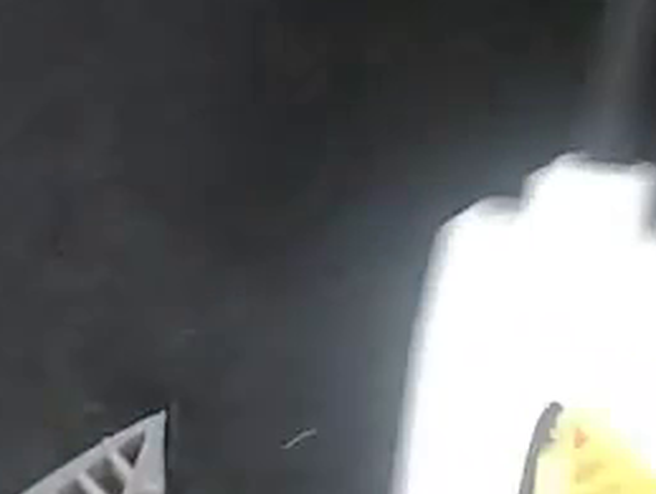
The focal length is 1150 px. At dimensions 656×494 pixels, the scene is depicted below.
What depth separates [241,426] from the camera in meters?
0.153

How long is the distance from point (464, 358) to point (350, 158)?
0.028 m

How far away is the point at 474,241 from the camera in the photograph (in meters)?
0.141

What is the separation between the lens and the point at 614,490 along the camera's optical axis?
111 mm

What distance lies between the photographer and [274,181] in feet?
0.470

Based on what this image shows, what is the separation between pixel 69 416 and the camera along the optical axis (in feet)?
0.498

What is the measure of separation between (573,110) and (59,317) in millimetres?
70

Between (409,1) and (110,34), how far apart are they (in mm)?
36

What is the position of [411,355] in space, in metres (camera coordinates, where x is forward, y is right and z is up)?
(0.150, 0.011, -0.014)

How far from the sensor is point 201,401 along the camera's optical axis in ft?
0.497

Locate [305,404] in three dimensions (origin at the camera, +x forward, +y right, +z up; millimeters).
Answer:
(152, -3, -21)

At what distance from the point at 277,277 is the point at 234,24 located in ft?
0.105

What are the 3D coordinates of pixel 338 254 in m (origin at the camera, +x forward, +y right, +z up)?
(0.146, 0.001, -0.001)

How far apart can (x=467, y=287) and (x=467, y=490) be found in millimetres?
27

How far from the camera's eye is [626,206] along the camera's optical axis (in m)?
0.140

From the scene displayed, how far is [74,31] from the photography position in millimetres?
138

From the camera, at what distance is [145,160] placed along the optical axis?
0.467 feet
